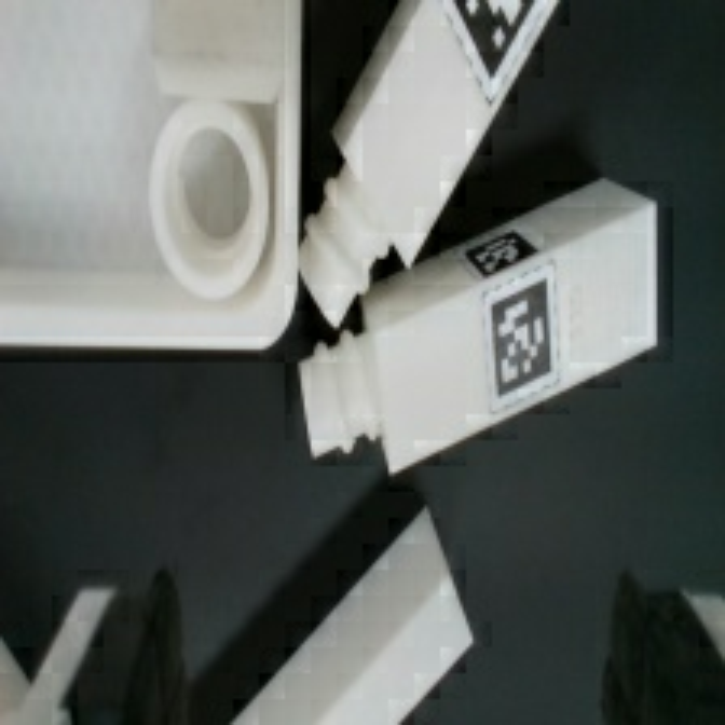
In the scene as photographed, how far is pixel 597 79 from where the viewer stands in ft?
0.642

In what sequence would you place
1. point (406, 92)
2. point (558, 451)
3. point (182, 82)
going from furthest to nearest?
point (558, 451)
point (406, 92)
point (182, 82)

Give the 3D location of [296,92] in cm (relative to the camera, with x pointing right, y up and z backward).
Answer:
(-2.1, 4.3, -14.9)

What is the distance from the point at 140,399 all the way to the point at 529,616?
0.176 metres

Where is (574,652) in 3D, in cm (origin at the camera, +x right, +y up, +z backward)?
(10.0, -8.0, -24.7)

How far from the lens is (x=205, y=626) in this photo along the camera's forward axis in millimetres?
206

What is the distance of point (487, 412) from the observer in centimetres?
18.0

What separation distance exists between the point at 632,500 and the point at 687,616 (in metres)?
0.179

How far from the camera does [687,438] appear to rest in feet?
0.774

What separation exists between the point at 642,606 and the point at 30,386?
187 millimetres

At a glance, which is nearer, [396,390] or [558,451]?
[396,390]

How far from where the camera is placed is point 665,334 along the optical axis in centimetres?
22.3

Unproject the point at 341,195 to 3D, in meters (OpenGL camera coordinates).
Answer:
(-0.008, 0.029, -0.164)

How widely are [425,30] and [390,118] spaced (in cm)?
1.8

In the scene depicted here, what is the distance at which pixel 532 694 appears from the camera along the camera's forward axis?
24.7 cm

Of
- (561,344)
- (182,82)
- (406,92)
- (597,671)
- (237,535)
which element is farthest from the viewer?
(597,671)

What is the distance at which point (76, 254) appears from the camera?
170 millimetres

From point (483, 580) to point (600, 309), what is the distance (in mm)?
87

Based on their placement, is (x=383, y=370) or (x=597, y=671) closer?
(x=383, y=370)

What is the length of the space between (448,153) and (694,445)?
0.521ft

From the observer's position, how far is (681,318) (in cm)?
22.3

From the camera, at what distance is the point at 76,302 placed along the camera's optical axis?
0.152 metres
